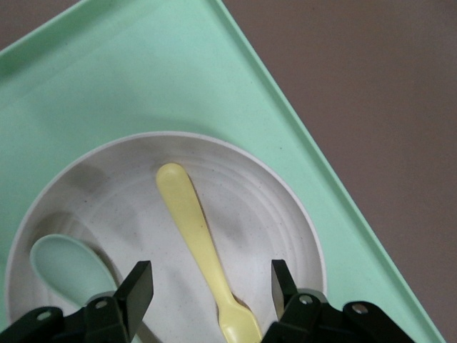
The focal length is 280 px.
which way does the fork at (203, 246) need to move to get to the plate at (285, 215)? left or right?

Right

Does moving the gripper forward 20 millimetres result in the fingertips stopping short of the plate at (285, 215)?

Yes

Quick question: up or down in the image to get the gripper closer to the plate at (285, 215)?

Up

